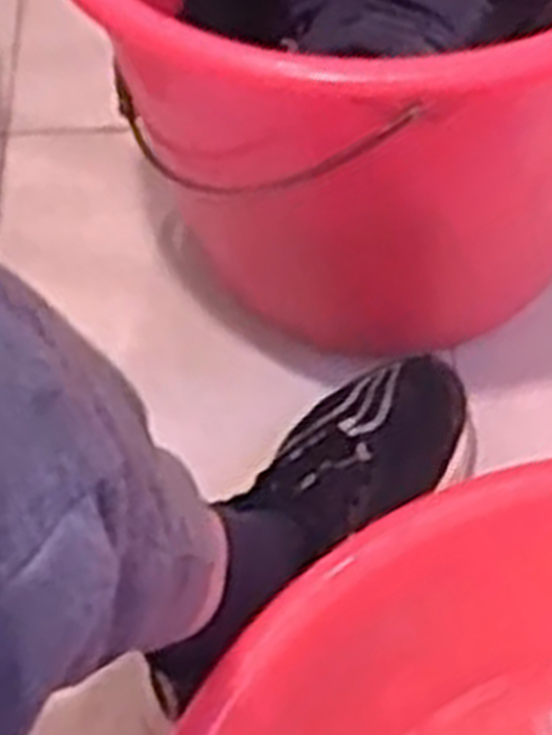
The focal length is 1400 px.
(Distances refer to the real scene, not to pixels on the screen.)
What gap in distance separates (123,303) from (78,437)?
0.545 meters

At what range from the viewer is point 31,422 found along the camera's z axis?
368 mm

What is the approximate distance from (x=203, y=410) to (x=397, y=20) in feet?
0.870

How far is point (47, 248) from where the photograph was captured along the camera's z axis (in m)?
0.980

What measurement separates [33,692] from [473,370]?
51.5 cm

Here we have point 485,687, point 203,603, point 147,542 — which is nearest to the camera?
point 147,542

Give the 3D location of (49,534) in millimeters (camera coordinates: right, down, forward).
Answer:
(-61, 45, 381)

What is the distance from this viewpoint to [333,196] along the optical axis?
671 millimetres

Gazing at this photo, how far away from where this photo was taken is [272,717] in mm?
659

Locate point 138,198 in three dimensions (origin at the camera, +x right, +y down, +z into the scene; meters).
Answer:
(-0.095, -0.117, 0.974)

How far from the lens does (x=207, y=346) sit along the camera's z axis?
0.910 metres

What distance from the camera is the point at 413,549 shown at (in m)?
0.667

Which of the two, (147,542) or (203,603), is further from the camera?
(203,603)

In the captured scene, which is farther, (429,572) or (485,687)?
(485,687)

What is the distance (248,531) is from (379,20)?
0.302 meters

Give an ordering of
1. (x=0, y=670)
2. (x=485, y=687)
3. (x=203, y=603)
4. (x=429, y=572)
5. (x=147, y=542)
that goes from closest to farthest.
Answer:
(x=0, y=670)
(x=147, y=542)
(x=203, y=603)
(x=429, y=572)
(x=485, y=687)

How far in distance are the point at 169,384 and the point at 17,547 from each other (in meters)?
0.525

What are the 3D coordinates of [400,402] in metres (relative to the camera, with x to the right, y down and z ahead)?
(0.071, 0.020, 0.793)

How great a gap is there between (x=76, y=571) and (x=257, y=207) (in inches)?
13.83

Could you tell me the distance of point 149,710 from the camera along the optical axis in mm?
767

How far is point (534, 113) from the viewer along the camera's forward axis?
648 millimetres

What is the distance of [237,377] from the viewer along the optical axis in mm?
895

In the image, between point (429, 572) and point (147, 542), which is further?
point (429, 572)
